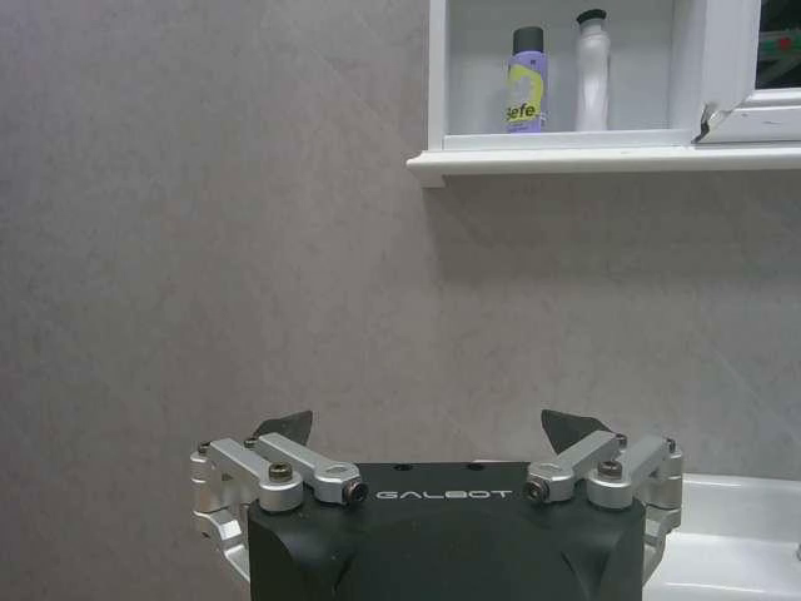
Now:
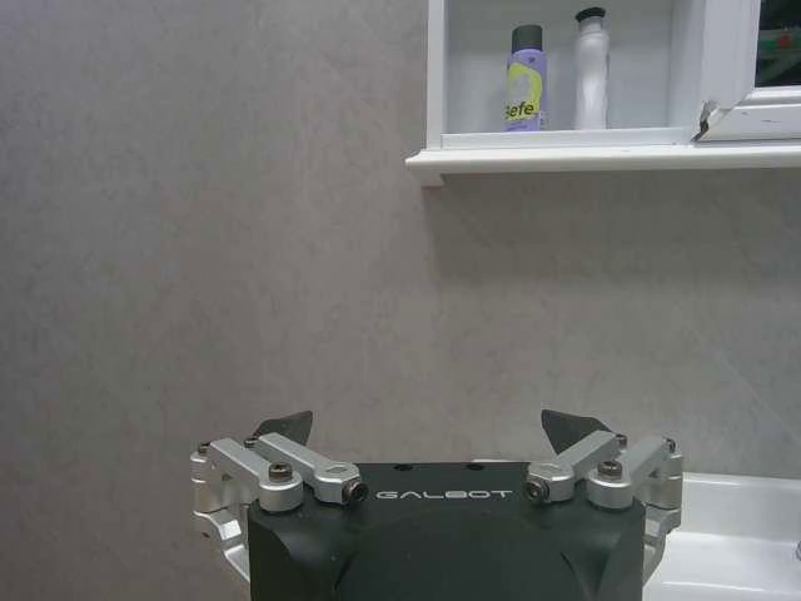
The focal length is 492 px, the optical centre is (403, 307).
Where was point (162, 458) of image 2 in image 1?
[162, 459]
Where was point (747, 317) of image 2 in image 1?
[748, 318]
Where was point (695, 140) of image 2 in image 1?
[695, 142]
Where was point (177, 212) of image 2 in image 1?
[178, 212]
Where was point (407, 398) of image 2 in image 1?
[408, 399]
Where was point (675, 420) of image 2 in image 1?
[675, 420]
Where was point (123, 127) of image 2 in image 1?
[124, 127]
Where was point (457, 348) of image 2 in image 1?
[458, 349]
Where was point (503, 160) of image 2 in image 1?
[504, 161]
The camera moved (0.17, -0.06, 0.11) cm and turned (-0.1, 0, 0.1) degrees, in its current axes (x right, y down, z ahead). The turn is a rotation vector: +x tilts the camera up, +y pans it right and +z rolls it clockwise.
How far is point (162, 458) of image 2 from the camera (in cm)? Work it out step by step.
Same point in image 1: (162, 459)
Lens distortion: small
With the camera's turn undone = (162, 459) rotated by (0.1, 0, -0.1) degrees = (162, 458)
Parallax in x = 162 - 162 = 0 px, too small to triangulate
Estimated depth ~ 75.2 cm
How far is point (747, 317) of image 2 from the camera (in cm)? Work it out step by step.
Same point in image 1: (748, 318)
Lens distortion: small
With the camera's turn undone = (748, 318) rotated by (0.1, 0, -0.1) degrees = (748, 317)
Parallax in x = 748 - 747 = 1 px, too small to triangulate
Estimated depth ~ 59.2 cm
